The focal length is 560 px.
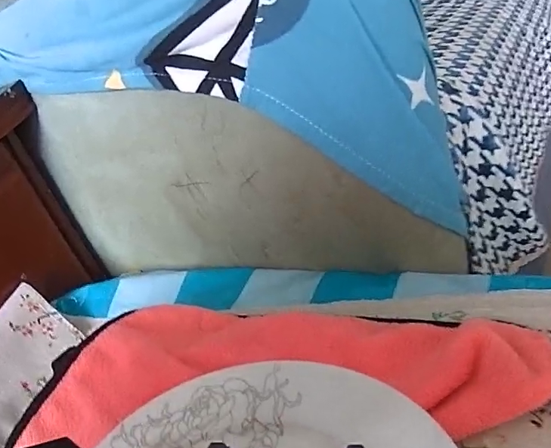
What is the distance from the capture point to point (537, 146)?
632 millimetres

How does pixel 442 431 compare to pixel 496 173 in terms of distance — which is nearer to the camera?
pixel 442 431

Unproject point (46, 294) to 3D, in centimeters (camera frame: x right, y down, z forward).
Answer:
(-19.2, 5.4, 44.3)

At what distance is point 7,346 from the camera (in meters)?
0.375

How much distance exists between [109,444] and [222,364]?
0.073 metres

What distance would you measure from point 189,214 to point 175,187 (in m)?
0.024

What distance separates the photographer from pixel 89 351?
31.1 centimetres

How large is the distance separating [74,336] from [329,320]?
21.3cm

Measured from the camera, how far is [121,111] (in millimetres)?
374

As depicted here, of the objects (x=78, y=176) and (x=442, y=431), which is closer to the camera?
(x=442, y=431)

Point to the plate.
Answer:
(403,421)

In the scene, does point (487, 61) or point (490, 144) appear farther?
point (487, 61)

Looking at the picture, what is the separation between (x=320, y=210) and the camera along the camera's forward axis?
1.150ft

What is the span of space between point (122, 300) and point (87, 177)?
10.5 centimetres

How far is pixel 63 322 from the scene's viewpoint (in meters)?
0.404

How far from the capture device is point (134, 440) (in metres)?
0.260

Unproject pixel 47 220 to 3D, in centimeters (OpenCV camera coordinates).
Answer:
(-19.1, -0.8, 44.8)

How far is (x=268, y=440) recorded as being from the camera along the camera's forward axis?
24.3 cm
